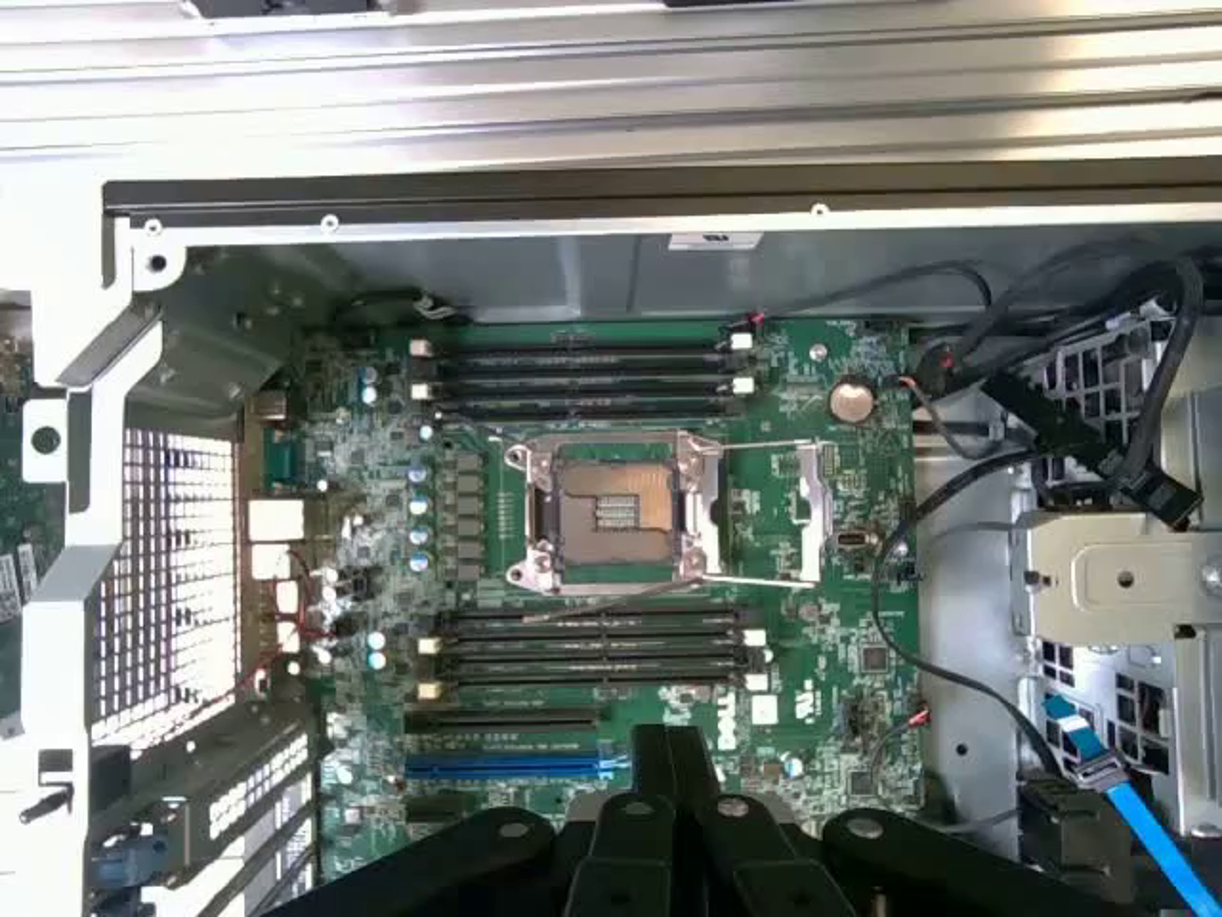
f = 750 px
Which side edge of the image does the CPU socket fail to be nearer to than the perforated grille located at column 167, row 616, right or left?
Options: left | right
left
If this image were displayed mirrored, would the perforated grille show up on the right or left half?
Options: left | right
right
